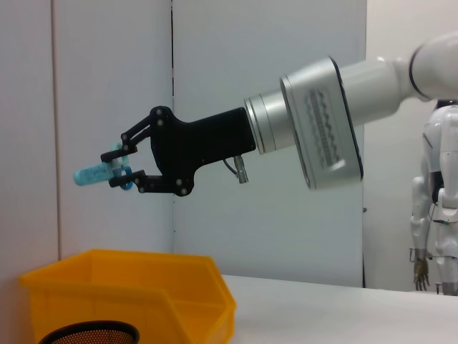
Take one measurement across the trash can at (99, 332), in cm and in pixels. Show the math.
True size ≈ 7.6 cm
Edge pixels: (51, 332), (138, 332)
Size in pixels = 138 - 51 = 87 px
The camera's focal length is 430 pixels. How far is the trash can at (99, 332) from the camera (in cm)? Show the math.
Depth = focal length · true size / size in pixels = 430 · 7.6 / 87 = 37.6 cm
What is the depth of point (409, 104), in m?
2.53
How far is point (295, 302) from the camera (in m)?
0.74
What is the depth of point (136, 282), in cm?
59.2
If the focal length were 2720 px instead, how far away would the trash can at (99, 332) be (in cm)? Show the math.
Depth = focal length · true size / size in pixels = 2720 · 7.6 / 87 = 237.6 cm
